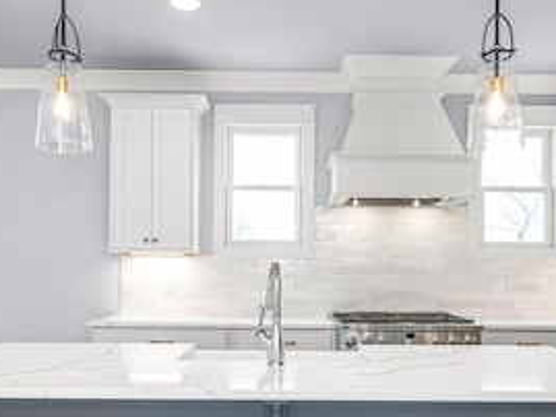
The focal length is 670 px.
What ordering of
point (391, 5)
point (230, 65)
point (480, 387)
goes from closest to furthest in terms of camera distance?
point (480, 387) → point (391, 5) → point (230, 65)

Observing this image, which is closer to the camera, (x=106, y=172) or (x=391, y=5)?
(x=391, y=5)

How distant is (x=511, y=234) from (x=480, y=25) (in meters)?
1.64

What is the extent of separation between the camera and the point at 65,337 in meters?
4.92

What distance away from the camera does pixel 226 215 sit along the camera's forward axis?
4.93 metres

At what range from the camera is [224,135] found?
497 centimetres

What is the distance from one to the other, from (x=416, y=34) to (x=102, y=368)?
9.28 ft

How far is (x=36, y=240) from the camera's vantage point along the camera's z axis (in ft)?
16.5

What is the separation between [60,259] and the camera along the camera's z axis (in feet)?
16.4

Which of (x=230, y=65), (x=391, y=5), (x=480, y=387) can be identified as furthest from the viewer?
(x=230, y=65)

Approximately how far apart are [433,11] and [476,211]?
5.50 feet

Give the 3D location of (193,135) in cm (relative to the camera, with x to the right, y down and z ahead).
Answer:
(-56, -47, 464)

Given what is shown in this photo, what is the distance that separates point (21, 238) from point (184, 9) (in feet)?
7.32

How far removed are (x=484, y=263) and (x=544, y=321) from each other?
59cm

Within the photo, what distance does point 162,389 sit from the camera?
6.06 ft

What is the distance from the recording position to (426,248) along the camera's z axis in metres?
4.86

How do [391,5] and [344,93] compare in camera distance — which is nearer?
[391,5]

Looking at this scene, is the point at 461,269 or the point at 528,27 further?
the point at 461,269

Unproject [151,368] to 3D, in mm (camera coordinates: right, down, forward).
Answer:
(-412, 531, 2200)

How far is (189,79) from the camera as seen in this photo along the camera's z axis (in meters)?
5.03

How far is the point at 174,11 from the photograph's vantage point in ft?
12.8

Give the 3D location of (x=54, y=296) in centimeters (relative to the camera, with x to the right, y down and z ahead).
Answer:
(-162, 65, 497)

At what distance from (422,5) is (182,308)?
2.61 metres
